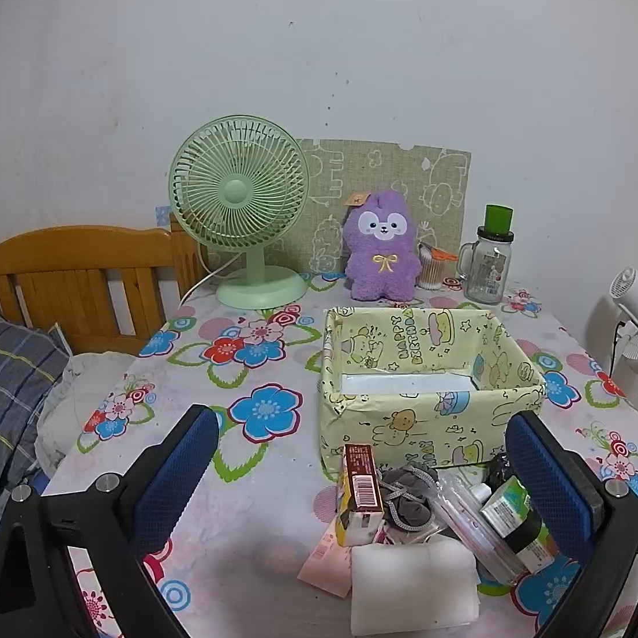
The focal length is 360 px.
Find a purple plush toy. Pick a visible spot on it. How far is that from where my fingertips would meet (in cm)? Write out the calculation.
Where the fingertips would meet: at (360, 400), depth ≈ 13.1 cm
Purple plush toy: at (383, 256), depth ≈ 62.6 cm
Ahead = object depth − fingertip depth = 62.6 − 13.1 = 49.5 cm
Right of the fingertips ≈ 4.1 cm
Down from the fingertips ≈ -12.5 cm
Straight-line distance = √(ahead² + right² + down²) = √(49.5² + 4.1² + (-12.5)²) = 51.2 cm
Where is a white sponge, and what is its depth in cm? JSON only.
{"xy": [411, 584], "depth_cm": 18.4}
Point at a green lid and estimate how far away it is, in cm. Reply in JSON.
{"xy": [498, 218], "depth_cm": 59.6}
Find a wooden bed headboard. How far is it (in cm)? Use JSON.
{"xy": [68, 280], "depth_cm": 69.6}
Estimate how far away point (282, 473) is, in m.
0.298
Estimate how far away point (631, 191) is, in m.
0.703
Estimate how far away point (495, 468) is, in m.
0.281
